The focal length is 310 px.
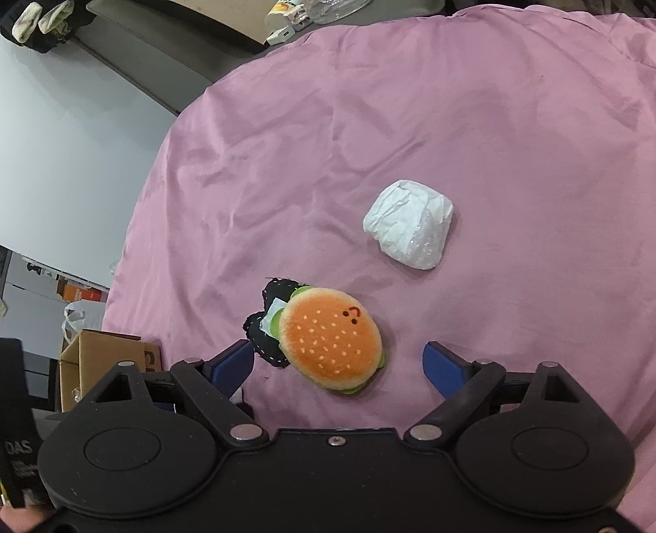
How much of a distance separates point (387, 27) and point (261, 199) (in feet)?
0.72

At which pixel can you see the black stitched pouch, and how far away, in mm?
(267, 329), 193 mm

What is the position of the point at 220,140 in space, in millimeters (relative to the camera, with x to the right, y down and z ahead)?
(-139, -155, 323)

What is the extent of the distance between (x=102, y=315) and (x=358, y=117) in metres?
1.43

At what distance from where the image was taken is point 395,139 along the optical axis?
0.21 metres

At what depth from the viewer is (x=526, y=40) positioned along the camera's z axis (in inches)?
6.06

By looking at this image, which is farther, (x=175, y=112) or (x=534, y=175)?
(x=175, y=112)

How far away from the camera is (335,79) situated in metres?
0.25

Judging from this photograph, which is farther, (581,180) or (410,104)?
(410,104)

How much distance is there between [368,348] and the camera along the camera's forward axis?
0.498ft

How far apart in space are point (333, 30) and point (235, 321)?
0.33 meters

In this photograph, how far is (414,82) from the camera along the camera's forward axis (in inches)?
8.21

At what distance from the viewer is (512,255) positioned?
0.14m

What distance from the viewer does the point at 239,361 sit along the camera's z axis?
11.8 cm

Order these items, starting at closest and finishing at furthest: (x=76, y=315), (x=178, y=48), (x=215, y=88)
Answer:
(x=215, y=88)
(x=178, y=48)
(x=76, y=315)

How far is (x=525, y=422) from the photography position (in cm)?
5.3

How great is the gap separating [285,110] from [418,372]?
10.62 inches

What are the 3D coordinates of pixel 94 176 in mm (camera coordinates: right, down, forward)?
(-1068, -413, 987)
